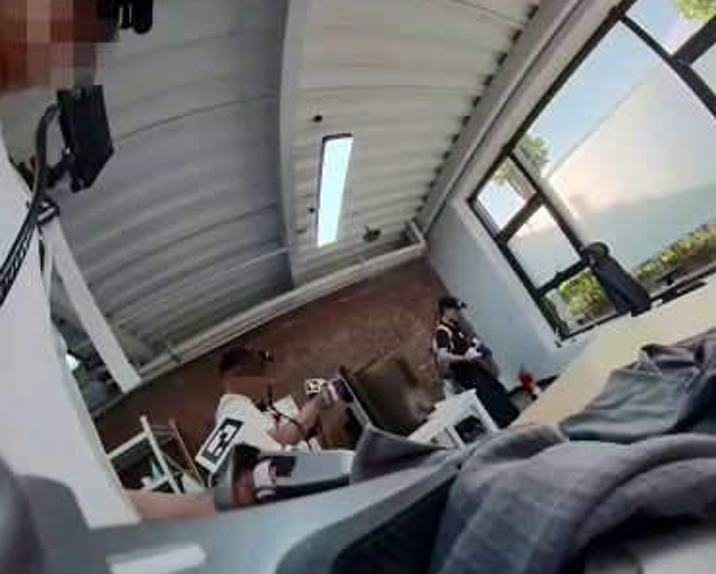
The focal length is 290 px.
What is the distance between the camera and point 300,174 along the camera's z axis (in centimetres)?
247.0

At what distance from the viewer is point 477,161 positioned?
2793mm

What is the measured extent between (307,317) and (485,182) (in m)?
2.691

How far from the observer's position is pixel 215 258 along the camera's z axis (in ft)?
9.160

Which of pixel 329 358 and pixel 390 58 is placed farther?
pixel 329 358

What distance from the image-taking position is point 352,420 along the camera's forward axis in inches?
120.24

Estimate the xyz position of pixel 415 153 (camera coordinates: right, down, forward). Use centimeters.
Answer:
(51.3, -135.7, 284.5)

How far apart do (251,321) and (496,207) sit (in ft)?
10.058

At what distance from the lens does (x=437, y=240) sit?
3909 mm

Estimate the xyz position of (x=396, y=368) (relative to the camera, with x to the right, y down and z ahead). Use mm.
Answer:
(215, 485, 1710)

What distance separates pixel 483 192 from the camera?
10.678ft

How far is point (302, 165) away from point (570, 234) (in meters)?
2.486

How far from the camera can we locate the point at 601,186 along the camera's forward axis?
1.901m

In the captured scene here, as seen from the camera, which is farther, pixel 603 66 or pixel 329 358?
pixel 329 358

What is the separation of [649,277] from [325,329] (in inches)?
140.45

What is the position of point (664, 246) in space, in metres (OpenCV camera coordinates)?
(2.404, -0.442, 1.491)

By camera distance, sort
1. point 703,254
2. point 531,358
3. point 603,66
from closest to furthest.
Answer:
point 703,254 → point 603,66 → point 531,358

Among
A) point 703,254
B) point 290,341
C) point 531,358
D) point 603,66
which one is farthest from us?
point 290,341

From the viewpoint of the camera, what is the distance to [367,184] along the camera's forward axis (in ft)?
9.743

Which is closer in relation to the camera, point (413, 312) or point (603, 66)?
point (603, 66)

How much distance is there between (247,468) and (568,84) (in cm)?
314.0

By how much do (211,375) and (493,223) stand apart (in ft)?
12.212

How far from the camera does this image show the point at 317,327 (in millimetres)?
3693
